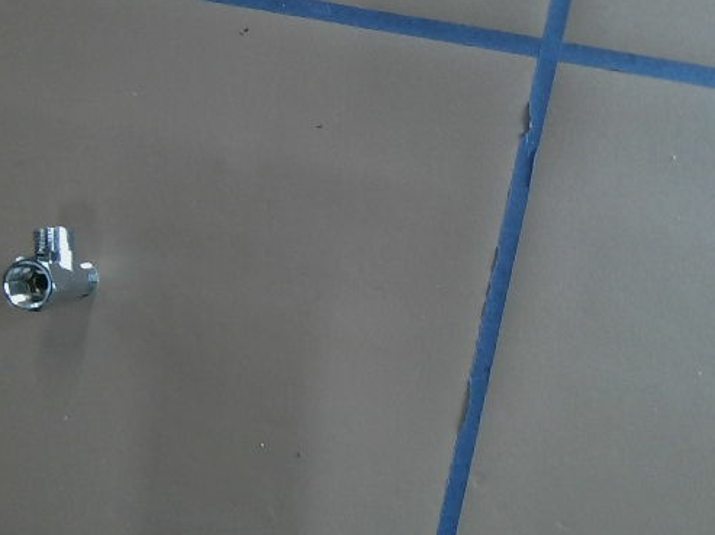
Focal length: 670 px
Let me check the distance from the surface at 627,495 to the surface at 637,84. Close to 21.5 cm.
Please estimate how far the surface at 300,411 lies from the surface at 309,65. Estimated: 18.6 cm.
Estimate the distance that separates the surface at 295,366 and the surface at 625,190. I get 19.7 cm.
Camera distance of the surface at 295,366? I'd say 36.2 cm.
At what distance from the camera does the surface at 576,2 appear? Close to 35.3 cm.
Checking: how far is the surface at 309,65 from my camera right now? Somewhere near 35.7 cm.
